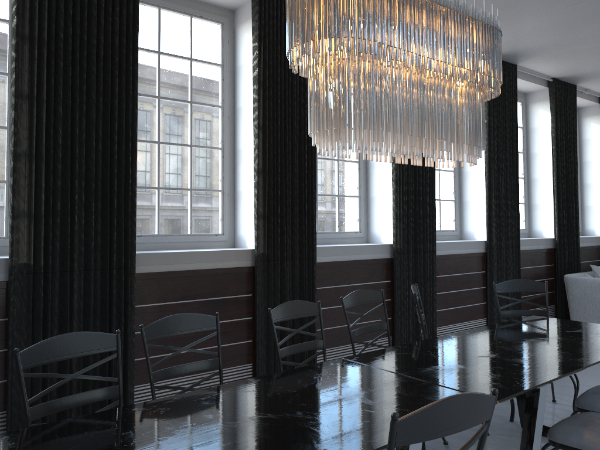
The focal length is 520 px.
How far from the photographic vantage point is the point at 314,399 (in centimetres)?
205

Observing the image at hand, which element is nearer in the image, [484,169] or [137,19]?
[137,19]

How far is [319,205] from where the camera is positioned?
4.87 meters

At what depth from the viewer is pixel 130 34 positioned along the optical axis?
3.38 metres

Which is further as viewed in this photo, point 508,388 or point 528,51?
point 528,51

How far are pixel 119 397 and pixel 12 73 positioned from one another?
198 centimetres

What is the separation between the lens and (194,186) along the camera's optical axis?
13.5ft

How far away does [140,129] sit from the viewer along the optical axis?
12.6 ft

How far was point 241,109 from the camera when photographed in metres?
4.24

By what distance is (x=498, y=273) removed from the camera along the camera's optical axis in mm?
5871

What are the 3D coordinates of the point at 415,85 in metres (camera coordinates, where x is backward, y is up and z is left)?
(-2.27, 0.52, -0.51)

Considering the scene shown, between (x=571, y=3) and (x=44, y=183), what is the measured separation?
14.6ft

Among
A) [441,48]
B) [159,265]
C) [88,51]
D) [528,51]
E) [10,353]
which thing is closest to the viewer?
[441,48]

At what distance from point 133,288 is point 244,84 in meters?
1.85

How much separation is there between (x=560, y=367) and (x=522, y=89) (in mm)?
5320

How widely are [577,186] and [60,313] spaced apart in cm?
660

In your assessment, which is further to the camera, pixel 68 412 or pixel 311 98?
pixel 68 412

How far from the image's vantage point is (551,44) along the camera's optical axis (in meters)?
5.55

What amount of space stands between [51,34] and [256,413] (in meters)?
2.52

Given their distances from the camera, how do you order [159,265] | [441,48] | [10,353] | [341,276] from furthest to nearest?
1. [341,276]
2. [159,265]
3. [10,353]
4. [441,48]

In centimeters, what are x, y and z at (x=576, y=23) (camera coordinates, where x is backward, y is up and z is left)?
(-498, 173, -265)

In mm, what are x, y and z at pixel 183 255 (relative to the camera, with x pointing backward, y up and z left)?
(-3634, -357, 818)

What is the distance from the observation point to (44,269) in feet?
10.0
